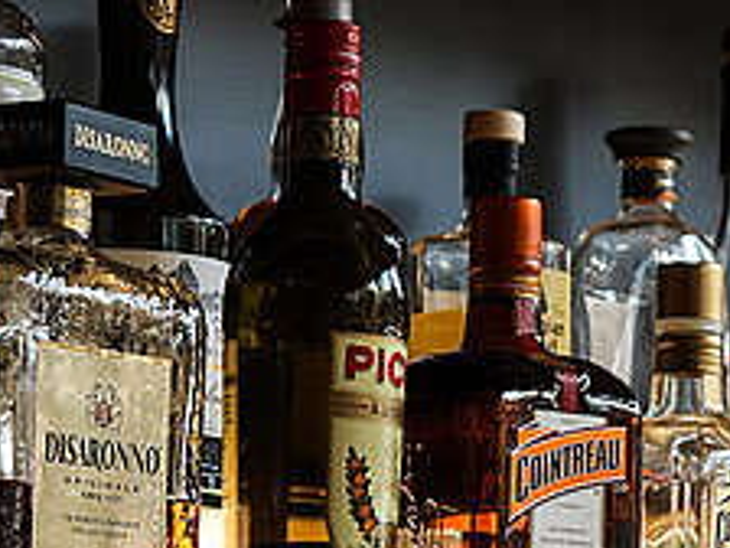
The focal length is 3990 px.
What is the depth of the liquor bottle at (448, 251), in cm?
210.1
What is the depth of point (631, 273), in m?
2.235
